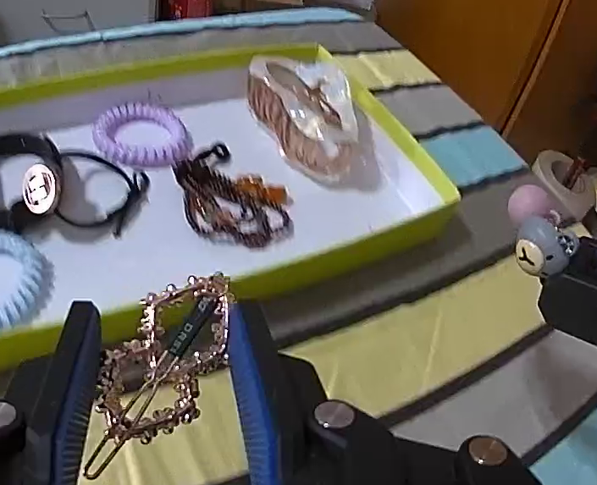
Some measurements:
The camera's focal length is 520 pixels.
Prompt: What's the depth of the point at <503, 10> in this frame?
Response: ~77.6 centimetres

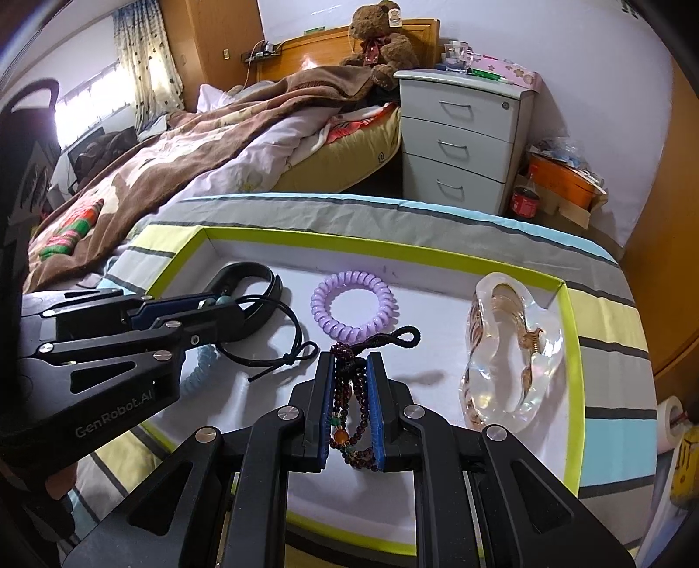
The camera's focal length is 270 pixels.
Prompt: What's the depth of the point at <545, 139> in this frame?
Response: ~72.4 centimetres

